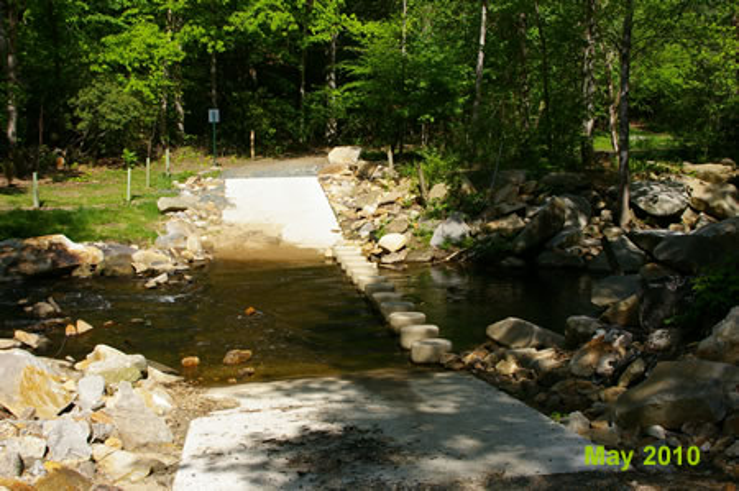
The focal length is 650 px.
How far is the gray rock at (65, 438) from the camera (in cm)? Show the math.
Edge pixels: (44, 432), (90, 432)
Physical span ≈ 29.3 cm
Span in pixels = 90 − 44 = 46 px
Distance = focal length × physical span / span in pixels = 650 × 29.3 / 46 = 414.0 cm
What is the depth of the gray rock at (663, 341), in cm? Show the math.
Edge pixels: (646, 340), (681, 340)
Physical span ≈ 31.6 cm
Span in pixels = 681 − 646 = 35 px
Distance = focal length × physical span / span in pixels = 650 × 31.6 / 35 = 586.9 cm
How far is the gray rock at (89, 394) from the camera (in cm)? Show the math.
Edge pixels: (90, 373), (90, 410)
Physical span ≈ 27.8 cm
Span in pixels = 410 − 373 = 37 px
Distance = focal length × physical span / span in pixels = 650 × 27.8 / 37 = 488.4 cm
